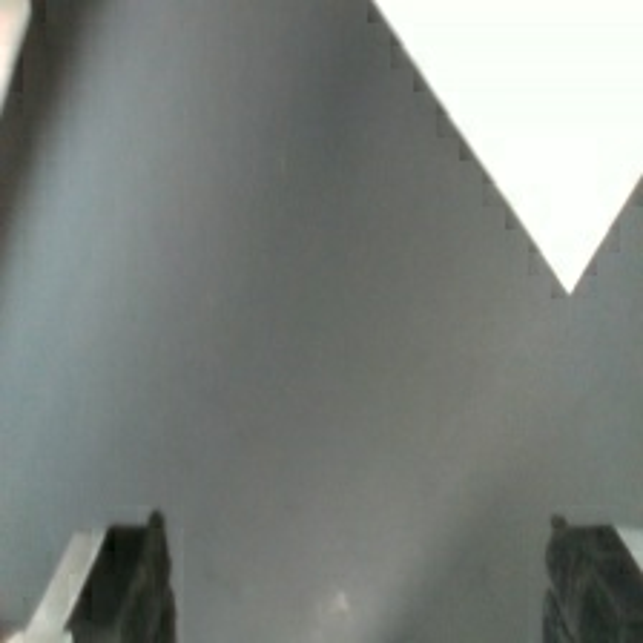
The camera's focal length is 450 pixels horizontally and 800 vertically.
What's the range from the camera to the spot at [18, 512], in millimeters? 177 mm.
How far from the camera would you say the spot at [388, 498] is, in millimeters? 173 mm.
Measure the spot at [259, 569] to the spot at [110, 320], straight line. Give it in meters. 0.08 m.
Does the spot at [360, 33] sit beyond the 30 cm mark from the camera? Nope.
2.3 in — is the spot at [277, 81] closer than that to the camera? Nope.
